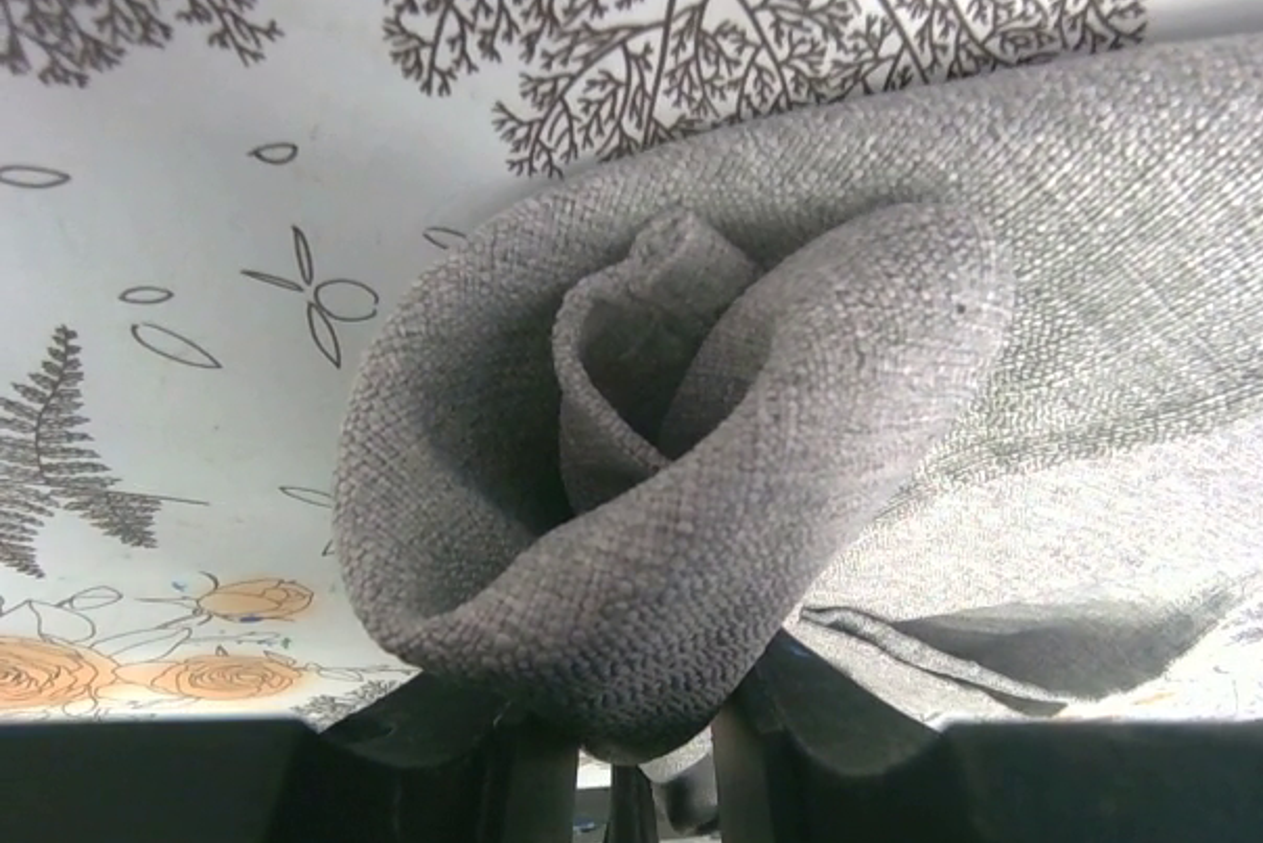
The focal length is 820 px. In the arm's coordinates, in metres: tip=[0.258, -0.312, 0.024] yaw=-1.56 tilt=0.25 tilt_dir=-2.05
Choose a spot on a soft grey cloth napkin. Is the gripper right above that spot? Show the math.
Soft grey cloth napkin: at (946, 381)
Spot straight below the gripper: (638, 548)
Offset right in the image ≈ 0.028 m
Offset up in the image ≈ 0.071 m
Image right, in the arm's axes = (cos(yaw), sin(yaw)) = (cos(-1.56), sin(-1.56)) = (0.011, -1.000)
Image up, in the arm's axes = (-sin(yaw), cos(yaw)) = (1.000, 0.011)
Move = offset right * image right + offset up * image up = 0.028 * (0.011, -1.000) + 0.071 * (1.000, 0.011) = (0.071, -0.027) m
New position = tip + move = (0.258, -0.312) + (0.071, -0.027) = (0.329, -0.339) m
Length of the move = sqrt(0.071^2 + (-0.027)^2) = 0.076 m
Lined up (within 0.02 m)? 0.076 >= 0.02, so no
